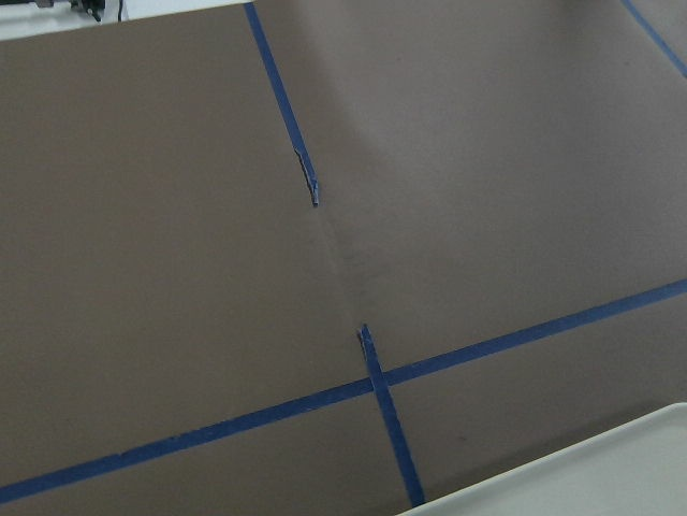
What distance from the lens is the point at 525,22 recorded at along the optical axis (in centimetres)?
50.9

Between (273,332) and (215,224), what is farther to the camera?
(215,224)

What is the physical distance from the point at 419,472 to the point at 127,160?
0.320 meters

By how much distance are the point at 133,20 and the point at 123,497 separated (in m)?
0.412

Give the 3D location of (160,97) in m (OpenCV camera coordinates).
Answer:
(-0.159, -0.142, 0.433)

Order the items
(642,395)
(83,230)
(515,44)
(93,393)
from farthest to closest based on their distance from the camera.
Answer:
(515,44), (83,230), (642,395), (93,393)

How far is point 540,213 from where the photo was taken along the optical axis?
40.6 cm

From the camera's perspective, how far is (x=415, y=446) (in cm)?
32.0

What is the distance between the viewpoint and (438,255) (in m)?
0.383

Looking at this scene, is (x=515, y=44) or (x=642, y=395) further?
(x=515, y=44)

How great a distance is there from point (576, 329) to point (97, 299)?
34.3 cm

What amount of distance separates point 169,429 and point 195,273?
108 mm

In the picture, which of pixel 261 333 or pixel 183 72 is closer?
pixel 261 333

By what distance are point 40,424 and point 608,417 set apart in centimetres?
36.9

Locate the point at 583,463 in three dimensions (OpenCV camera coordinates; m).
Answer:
(0.153, 0.129, 0.318)

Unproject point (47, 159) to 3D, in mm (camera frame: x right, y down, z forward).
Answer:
(-236, -81, 397)

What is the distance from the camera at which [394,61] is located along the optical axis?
0.471 metres

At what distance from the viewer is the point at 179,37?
1.528 ft

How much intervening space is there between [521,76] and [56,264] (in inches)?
16.95

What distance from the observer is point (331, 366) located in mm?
339

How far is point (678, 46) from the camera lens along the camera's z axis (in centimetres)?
50.9

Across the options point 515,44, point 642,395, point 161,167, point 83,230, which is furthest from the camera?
point 515,44

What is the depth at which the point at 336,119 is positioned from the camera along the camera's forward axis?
436mm
